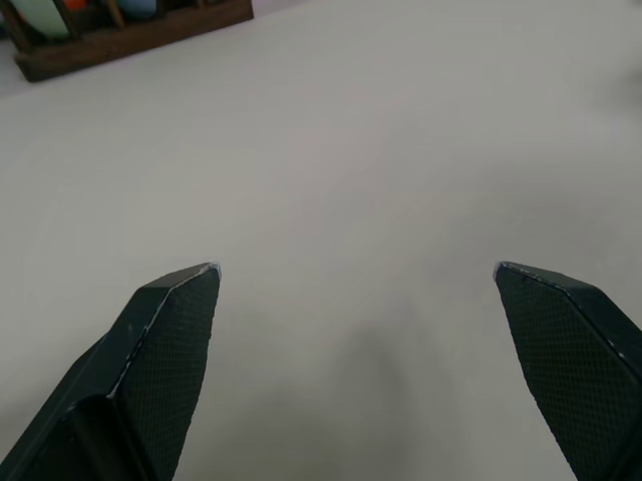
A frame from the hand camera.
The range from the camera to the spot at x=618, y=429 is sixty millimetres.
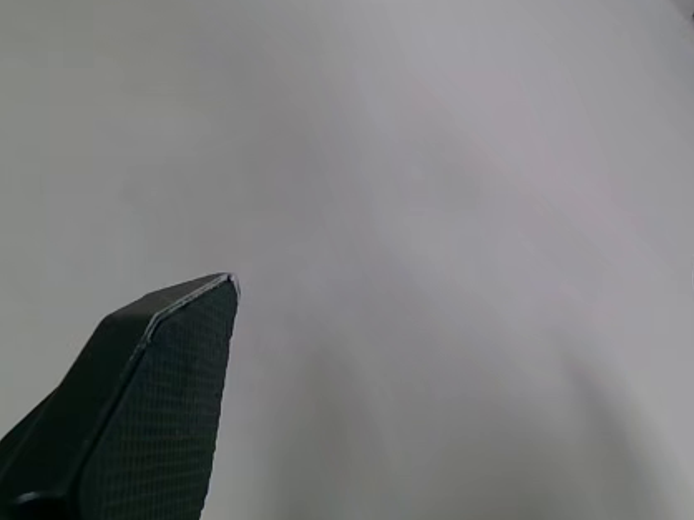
The range from the camera to the spot at x=133, y=490 is sixty-nine millimetres.
